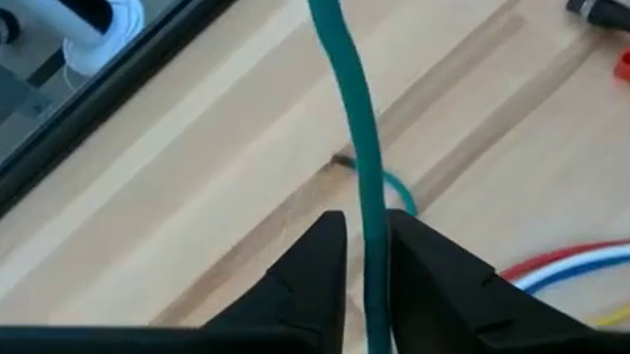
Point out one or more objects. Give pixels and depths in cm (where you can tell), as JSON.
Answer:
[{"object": "pale wooden worktop", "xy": [198, 202], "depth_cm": 30.7}, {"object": "thin green cord", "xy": [355, 104]}]

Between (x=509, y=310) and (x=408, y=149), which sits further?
(x=408, y=149)

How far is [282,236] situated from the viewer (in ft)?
0.931

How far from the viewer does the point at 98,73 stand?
0.337 m

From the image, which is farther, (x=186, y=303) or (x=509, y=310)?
(x=186, y=303)

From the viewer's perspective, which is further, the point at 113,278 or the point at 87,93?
the point at 87,93

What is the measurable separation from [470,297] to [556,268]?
0.189 metres

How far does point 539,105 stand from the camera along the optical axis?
0.258 meters

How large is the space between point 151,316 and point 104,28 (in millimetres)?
1360

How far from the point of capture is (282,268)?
77mm

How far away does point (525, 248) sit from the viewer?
242mm

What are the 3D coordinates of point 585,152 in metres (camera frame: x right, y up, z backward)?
(0.134, 0.012, -0.245)

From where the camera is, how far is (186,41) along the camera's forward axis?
0.343 metres

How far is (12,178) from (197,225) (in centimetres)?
15.2

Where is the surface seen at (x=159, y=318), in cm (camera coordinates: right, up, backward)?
(-9.2, -8.3, -29.4)

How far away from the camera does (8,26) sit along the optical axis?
5.247 ft

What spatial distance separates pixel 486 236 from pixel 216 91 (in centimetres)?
19.1

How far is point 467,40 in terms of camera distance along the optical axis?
28.0 centimetres
